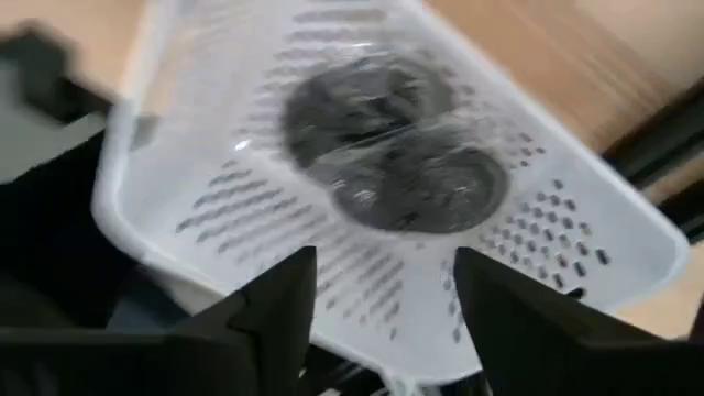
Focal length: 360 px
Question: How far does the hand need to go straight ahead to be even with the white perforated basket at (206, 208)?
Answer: 2.9 inches

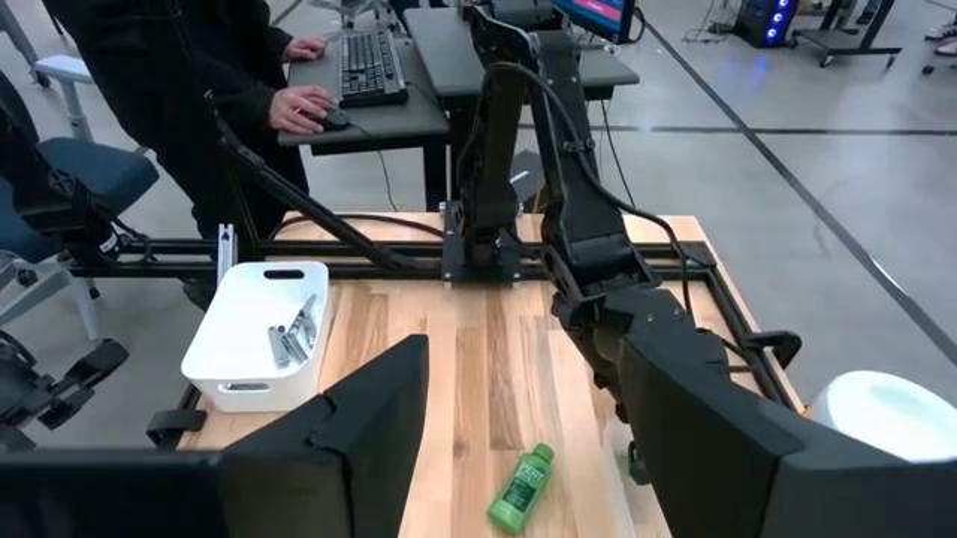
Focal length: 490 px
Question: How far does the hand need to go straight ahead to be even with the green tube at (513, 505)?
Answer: 11.2 inches

